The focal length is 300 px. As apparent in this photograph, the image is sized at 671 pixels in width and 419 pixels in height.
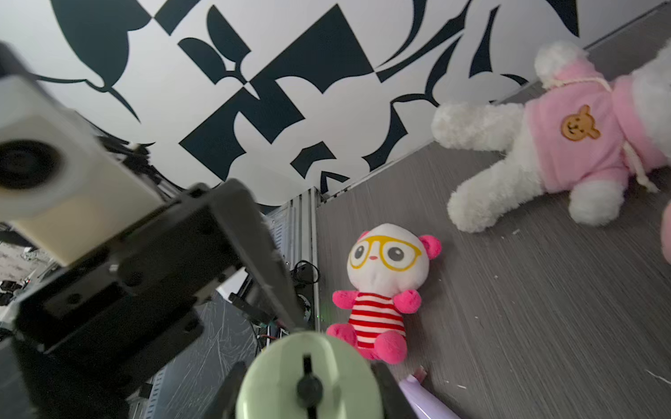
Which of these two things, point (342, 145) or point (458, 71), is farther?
point (342, 145)

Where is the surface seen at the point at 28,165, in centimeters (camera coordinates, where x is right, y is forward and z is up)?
(-10.3, 9.3, 1.4)

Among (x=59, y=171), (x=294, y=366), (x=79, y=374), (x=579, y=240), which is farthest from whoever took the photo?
(x=579, y=240)

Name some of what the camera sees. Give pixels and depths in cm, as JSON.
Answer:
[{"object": "bottom cap", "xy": [312, 399], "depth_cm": 7.1}]

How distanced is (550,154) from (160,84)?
65.2cm

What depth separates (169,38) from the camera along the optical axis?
0.509 m

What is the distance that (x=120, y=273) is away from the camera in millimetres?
129

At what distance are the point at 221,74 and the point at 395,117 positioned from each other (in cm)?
36.5

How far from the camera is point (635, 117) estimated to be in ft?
1.110

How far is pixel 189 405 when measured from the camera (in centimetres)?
60.4

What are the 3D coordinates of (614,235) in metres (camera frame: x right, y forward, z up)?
(0.321, 0.368, -0.027)

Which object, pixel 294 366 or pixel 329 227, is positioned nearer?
pixel 294 366

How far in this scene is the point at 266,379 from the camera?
7.3 cm

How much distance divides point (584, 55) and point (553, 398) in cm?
36.7

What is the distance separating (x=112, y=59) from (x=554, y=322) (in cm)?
77.8

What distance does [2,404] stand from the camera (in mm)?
101

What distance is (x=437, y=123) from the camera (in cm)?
44.9

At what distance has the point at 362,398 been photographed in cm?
7.4
